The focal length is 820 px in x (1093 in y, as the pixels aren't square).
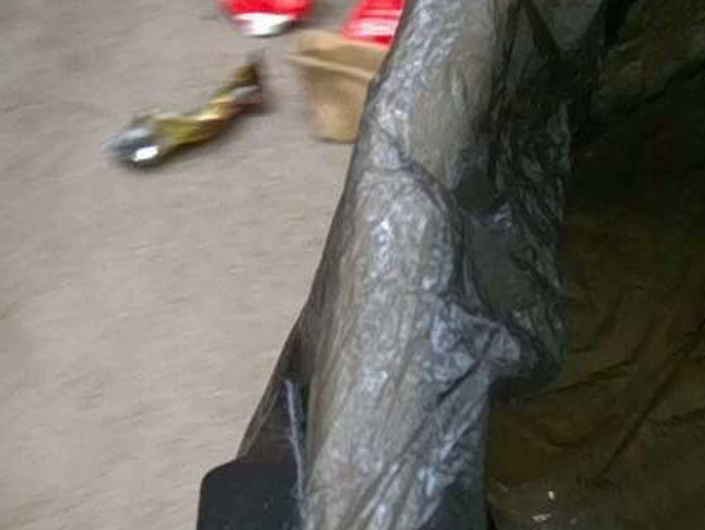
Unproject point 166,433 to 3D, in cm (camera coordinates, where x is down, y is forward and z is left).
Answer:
(10.2, 64.3, 15.1)

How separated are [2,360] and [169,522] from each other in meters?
0.21

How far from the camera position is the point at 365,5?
104.6 centimetres

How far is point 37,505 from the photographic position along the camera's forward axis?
58.9cm

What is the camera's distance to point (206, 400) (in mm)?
668

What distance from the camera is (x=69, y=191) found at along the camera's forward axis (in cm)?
83.9

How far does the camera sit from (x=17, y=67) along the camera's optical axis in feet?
3.28

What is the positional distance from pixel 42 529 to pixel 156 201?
1.052ft

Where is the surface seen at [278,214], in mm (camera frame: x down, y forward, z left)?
(-36, 818, 76)

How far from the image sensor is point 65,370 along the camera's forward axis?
0.68 meters

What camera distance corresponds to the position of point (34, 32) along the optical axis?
105.7 centimetres

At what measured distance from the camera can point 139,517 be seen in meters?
0.59

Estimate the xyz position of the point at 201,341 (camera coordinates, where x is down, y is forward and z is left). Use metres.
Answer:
(0.051, 0.707, 0.134)

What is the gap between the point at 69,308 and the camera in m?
0.73
